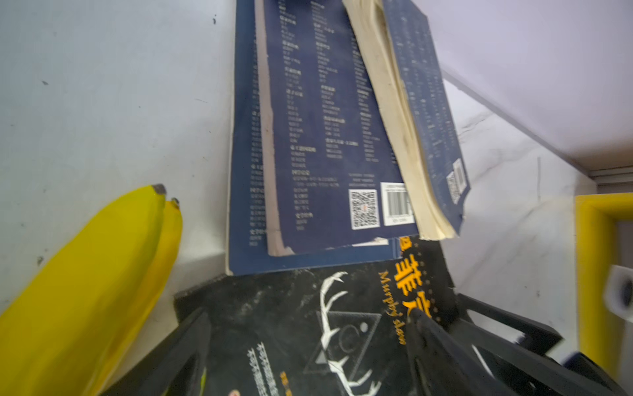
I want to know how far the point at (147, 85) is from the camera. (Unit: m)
0.134

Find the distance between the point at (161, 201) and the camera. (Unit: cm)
13.0

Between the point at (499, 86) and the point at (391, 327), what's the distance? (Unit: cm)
34.4

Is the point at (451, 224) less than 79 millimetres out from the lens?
no

